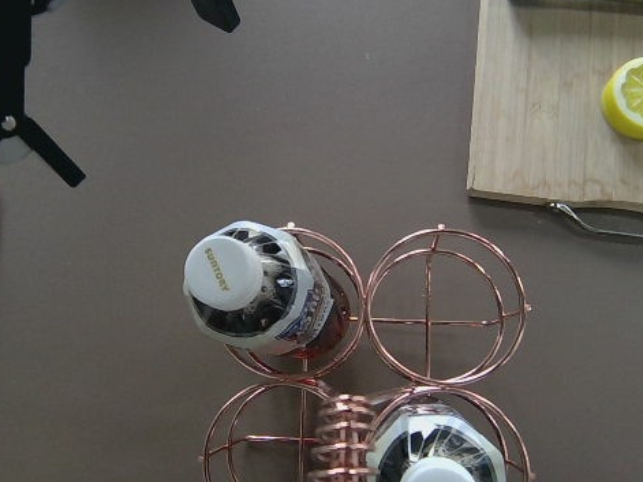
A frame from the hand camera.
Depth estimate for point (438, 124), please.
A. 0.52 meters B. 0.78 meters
A.
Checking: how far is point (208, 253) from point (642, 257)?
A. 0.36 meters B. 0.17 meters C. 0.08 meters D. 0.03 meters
A.
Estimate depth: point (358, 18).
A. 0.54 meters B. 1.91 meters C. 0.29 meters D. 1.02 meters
A.
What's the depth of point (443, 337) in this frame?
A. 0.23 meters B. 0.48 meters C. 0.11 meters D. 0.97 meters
B.
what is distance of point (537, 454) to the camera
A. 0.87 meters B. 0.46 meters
B.
